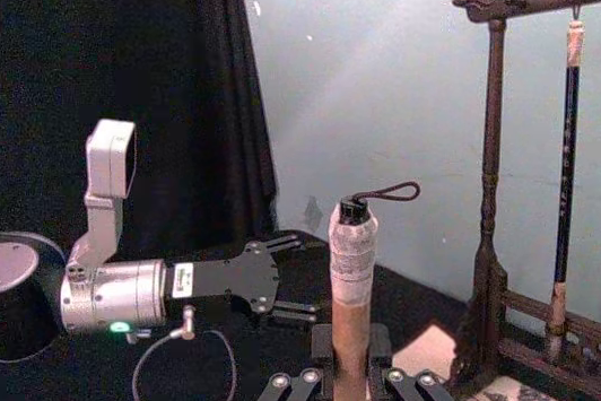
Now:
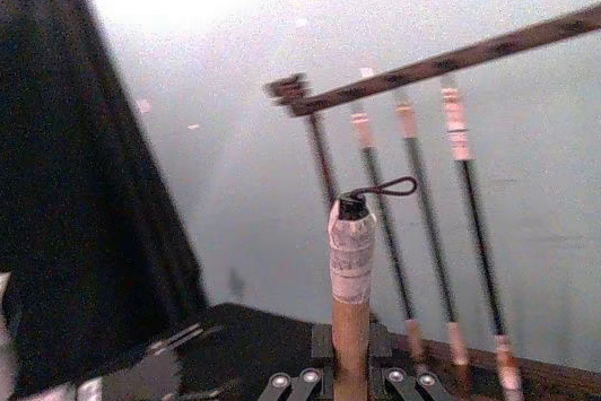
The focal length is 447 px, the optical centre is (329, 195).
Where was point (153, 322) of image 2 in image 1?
[220, 232]
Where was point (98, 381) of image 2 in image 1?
[191, 265]
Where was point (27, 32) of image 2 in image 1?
out of view
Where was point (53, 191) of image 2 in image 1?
[154, 79]
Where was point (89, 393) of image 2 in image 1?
[183, 275]
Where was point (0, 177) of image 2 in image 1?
[108, 53]
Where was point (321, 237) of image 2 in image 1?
[429, 181]
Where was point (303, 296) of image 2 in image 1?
[387, 240]
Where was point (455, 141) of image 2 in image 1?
out of view
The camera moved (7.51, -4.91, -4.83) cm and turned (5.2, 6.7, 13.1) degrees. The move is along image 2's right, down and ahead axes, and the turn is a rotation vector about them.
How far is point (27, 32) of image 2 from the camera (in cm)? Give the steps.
Match in image 1: out of view, so can't triangulate
Depth by eye ≈ 90.0 cm
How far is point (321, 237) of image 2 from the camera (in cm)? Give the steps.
Match in image 1: (429, 181)
Lens distortion: small
Without the rotation = (429, 181) rotated by (-5.2, -6.7, -13.1) degrees = (375, 205)
Disparity in x = 375 - 321 = 54 px
Pixels from centre = 375 - 329 = 46 px
Depth = (focal length × move right - pixels from centre × move ahead) / disparity = (447 × 7.51 - 46 × (-4.83)) / 54 = (3356.97 - (-222.18)) / 54 = 3579.15 / 54 = 66.3 cm
